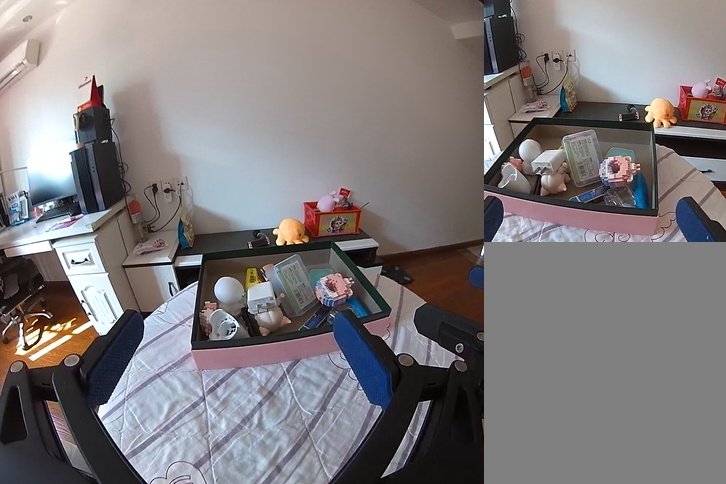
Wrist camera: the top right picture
the green label at pixel [583, 156] est. width	5 cm
lens-to-white charger at pixel [547, 161] distance	32 cm
farther object (the red crate at pixel [706, 107] | the white cup at pixel [513, 178])	the red crate
